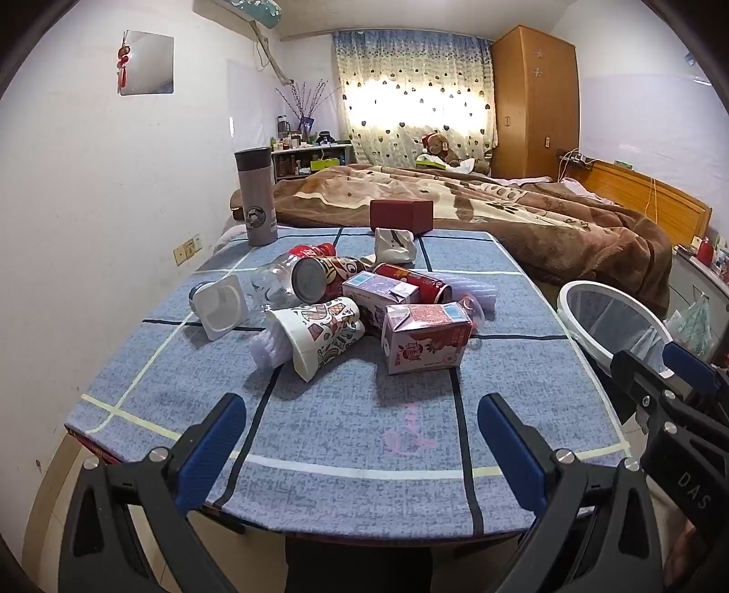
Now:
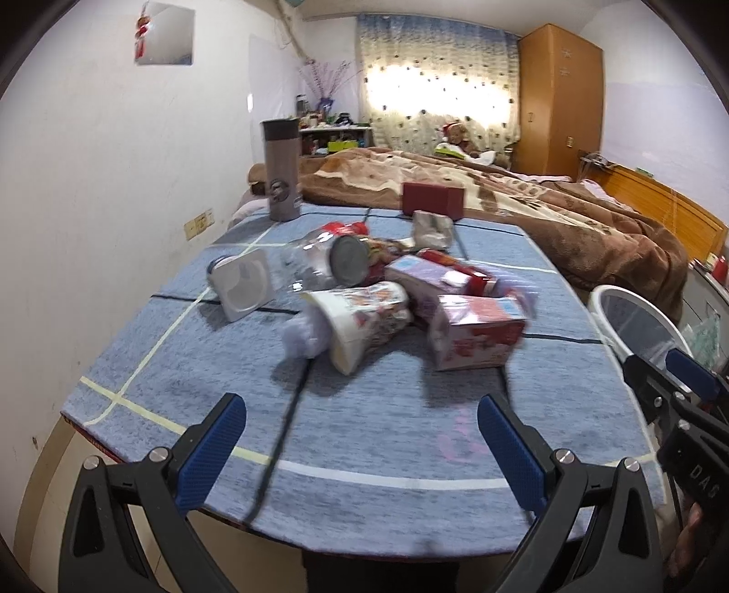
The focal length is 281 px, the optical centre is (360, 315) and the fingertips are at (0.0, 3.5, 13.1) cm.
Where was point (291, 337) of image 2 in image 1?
[258, 351]
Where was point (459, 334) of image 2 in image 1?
[403, 340]
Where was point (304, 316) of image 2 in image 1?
[267, 332]
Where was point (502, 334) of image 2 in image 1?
[448, 337]
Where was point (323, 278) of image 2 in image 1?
[291, 298]
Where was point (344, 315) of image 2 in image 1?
[299, 329]
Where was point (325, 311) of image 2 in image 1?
[284, 327]
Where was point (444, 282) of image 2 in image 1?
[393, 293]
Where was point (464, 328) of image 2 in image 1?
[407, 333]
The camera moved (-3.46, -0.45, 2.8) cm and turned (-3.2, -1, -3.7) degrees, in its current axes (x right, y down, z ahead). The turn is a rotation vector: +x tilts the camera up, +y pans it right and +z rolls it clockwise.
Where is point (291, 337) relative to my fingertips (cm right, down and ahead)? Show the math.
Same point in image 1: (258, 351)
Lens distortion: too large to triangulate
Depth by eye ≈ 20.5 cm
Right of the camera = (x - centre x) * depth / focal length = (291 - 360) * 20.5 / 281 = -5.0 cm
Down from the camera = (y - centre y) * depth / focal length = (337 - 315) * 20.5 / 281 = 1.6 cm
From the fingertips = (right, down, depth) - fingertips = (-5.0, 1.6, 20.5) - (0.0, 3.5, 13.1) = (-5.0, -1.9, 7.4) cm
Between the fingers? no
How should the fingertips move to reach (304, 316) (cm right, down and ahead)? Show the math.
Same point in image 1: (267, 332)
Lens distortion: too large to triangulate
Depth by eye ≈ 20.9 cm
Right of the camera = (x - centre x) * depth / focal length = (304 - 360) * 20.9 / 281 = -4.2 cm
Down from the camera = (y - centre y) * depth / focal length = (316 - 315) * 20.9 / 281 = 0.1 cm
From the fingertips = (right, down, depth) - fingertips = (-4.2, 0.1, 20.9) - (0.0, 3.5, 13.1) = (-4.2, -3.4, 7.8) cm
Between the fingers? no
